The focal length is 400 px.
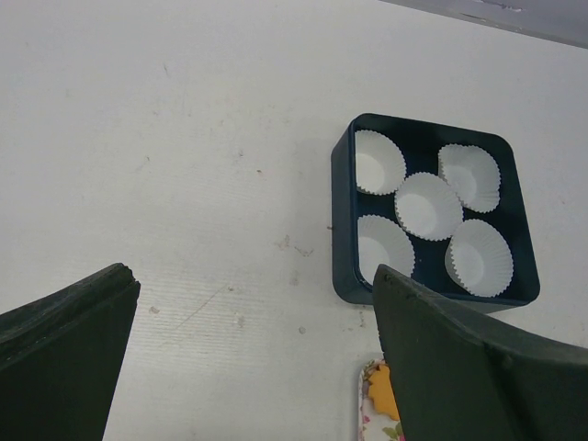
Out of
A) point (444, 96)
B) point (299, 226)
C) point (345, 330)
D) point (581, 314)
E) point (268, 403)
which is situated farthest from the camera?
point (444, 96)

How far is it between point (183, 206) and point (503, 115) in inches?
17.05

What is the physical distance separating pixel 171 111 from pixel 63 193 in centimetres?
14.0

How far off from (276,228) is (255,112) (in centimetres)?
14.0

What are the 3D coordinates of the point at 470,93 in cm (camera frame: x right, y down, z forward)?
(23.3, -16.9, 54.5)

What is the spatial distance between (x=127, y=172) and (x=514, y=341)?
0.378 m

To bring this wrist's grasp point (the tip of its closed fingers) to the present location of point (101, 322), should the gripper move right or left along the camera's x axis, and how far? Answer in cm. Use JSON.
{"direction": "left", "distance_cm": 4.1}

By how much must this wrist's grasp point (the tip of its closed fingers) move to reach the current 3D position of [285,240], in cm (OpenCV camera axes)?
(0.7, 0.1, 25.4)

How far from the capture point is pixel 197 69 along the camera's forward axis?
0.453m

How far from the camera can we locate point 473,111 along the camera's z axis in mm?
534

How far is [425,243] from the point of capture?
1.435 ft

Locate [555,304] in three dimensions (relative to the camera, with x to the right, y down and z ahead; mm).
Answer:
(286, 93, 454)

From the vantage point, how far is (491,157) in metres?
0.465

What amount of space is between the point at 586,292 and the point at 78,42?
639 millimetres

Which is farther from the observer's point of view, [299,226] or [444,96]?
[444,96]

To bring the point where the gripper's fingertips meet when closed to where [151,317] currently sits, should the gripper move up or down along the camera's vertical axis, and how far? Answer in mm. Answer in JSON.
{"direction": "down", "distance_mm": 67}

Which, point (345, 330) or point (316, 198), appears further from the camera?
point (316, 198)

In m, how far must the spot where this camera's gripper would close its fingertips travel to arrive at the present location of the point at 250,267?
0.238

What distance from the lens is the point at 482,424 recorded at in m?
0.076

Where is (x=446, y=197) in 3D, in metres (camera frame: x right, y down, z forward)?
(0.165, -0.024, 0.444)

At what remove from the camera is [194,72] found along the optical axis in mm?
450

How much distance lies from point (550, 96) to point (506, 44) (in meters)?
0.098

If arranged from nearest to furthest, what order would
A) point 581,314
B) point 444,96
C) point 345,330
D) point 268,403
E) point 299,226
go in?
1. point 268,403
2. point 345,330
3. point 299,226
4. point 581,314
5. point 444,96

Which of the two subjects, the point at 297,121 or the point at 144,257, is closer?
the point at 144,257

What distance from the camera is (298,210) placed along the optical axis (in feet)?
1.371

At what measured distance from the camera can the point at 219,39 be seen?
1.561ft

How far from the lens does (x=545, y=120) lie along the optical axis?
559 millimetres
